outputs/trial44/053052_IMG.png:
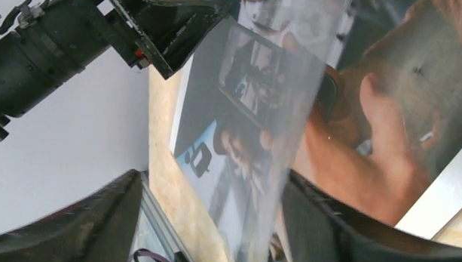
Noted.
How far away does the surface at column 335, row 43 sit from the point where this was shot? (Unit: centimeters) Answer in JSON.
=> {"estimate_cm": 20.4}
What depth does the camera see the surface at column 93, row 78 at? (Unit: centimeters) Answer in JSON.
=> {"estimate_cm": 53.1}
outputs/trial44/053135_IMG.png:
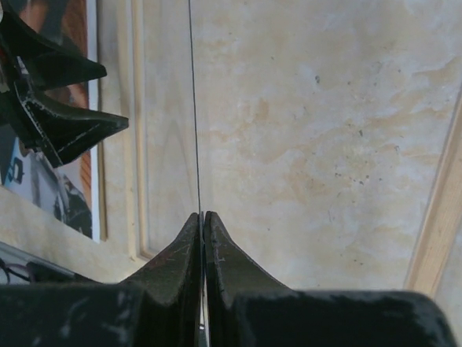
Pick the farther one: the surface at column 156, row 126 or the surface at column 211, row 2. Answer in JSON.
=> {"estimate": "surface at column 156, row 126"}
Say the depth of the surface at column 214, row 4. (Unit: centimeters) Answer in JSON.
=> {"estimate_cm": 31.2}
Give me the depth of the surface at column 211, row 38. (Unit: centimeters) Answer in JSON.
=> {"estimate_cm": 32.3}
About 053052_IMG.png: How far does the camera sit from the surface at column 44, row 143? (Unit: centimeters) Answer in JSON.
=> {"estimate_cm": 53.9}
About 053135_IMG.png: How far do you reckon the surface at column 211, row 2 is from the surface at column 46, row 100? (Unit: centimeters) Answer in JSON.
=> {"estimate_cm": 17.2}
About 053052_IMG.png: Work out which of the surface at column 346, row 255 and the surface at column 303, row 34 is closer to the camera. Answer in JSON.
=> {"estimate": "surface at column 346, row 255"}
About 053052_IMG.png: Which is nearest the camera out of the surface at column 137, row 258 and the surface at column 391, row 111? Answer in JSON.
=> {"estimate": "surface at column 391, row 111"}
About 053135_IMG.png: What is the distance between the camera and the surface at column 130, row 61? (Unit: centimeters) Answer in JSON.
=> {"estimate_cm": 38.2}
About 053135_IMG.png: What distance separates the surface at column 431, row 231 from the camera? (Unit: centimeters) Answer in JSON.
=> {"estimate_cm": 27.4}
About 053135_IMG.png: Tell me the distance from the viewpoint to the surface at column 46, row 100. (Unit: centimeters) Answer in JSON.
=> {"estimate_cm": 27.4}
